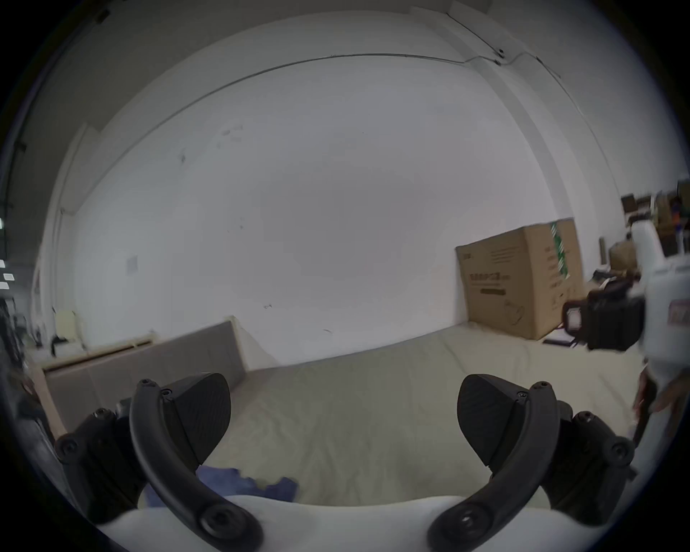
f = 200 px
The camera sees the surface at x=396, y=356 at a depth of 1.0 m.
From where the picture was taken, the surface at x=381, y=366 is about 0.9 m away.
The camera depth at the surface at x=379, y=129 is 1.2 m.
The straight-line distance between the surface at x=423, y=127 and the surface at x=268, y=311 is 1.8 m.
